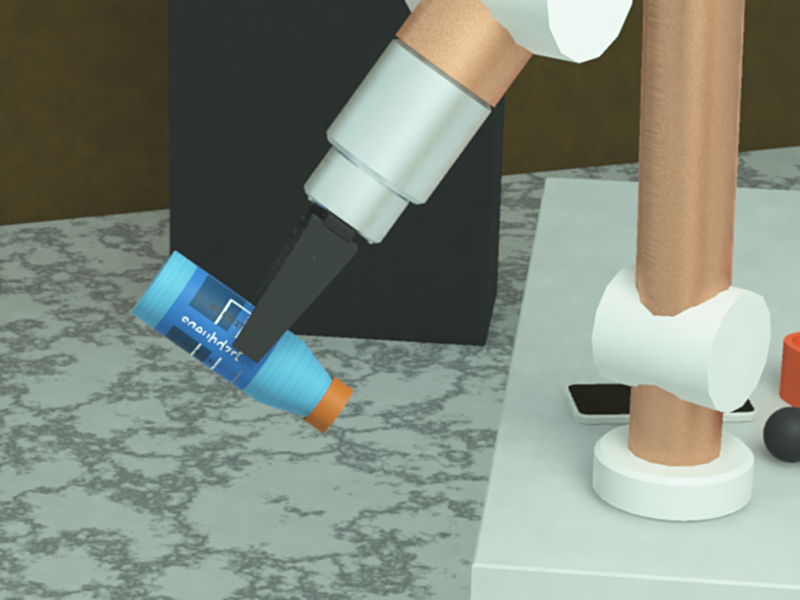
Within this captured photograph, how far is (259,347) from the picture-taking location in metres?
1.385

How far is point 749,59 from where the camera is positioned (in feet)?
18.740

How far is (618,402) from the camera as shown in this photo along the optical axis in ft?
6.583

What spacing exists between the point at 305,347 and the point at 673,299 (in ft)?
1.449

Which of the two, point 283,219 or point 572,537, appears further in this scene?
point 283,219

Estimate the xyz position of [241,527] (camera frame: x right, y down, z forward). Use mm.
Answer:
(-238, 342, 3795)

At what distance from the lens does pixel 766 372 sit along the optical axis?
6.890ft

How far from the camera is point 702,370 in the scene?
1.765 metres

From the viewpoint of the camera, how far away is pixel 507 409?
2.009m

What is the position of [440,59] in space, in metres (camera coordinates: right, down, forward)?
(0.022, -0.130, 1.362)

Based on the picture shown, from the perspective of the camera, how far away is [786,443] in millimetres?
1898

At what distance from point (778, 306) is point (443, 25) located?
959 millimetres

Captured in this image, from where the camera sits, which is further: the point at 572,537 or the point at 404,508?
the point at 404,508

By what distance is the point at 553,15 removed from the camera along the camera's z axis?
4.389 ft

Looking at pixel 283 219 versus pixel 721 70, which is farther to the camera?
pixel 283 219

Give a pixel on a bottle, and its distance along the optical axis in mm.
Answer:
[214,332], 1390 mm

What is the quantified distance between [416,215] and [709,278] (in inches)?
106.88

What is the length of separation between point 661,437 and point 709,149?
219mm
